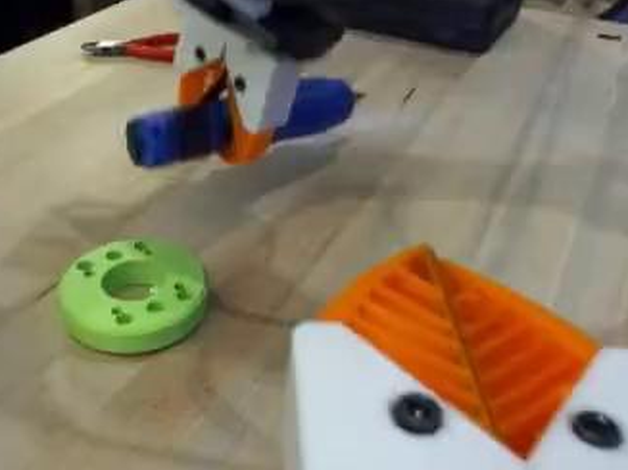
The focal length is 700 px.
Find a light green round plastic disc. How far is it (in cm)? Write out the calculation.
Location: (131, 290)
Opposite edges: (61, 307), (205, 286)
Span in pixels = √((205 - 61)² + (307 - 286)²) = 146 px
Physical span ≈ 8.4 cm
Depth = focal length × physical span / span in pixels = 700 × 8.4 / 146 = 40.3 cm
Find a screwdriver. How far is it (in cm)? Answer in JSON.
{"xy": [173, 137], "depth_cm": 46.2}
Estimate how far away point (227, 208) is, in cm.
52.0
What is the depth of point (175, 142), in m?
0.46
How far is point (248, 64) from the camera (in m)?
0.44
